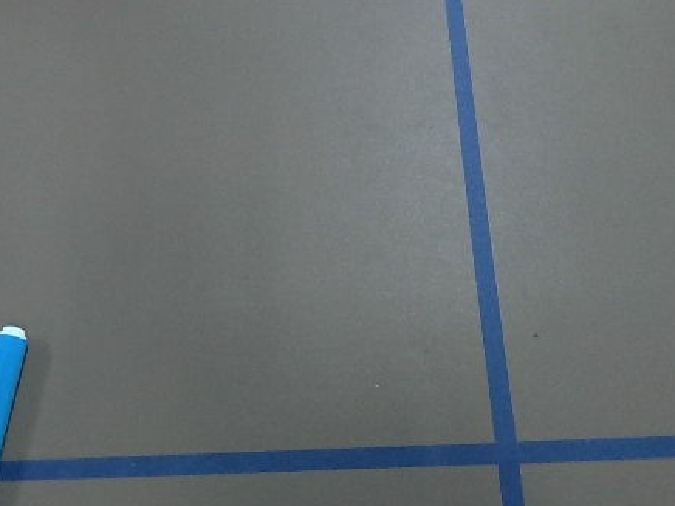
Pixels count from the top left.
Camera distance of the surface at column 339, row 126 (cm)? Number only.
42.0
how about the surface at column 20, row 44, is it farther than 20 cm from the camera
Yes.
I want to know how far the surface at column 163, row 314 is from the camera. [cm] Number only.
37.7
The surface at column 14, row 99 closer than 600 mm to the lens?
Yes.
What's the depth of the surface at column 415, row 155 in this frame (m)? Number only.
0.410
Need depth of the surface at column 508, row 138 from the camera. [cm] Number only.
41.1
